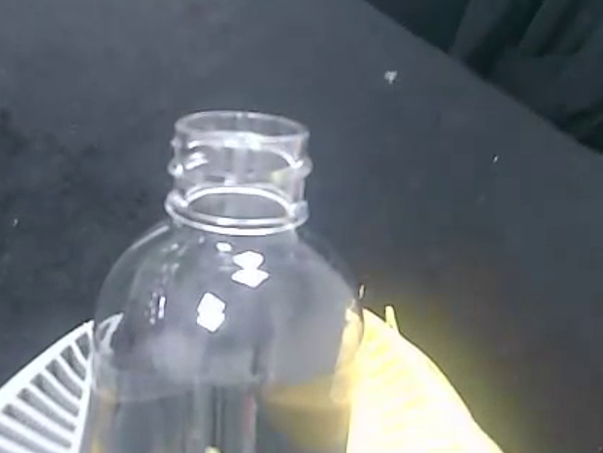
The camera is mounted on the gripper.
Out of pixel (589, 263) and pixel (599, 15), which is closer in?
pixel (589, 263)
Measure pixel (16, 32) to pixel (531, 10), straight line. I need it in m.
0.431
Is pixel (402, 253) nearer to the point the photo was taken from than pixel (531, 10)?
Yes.
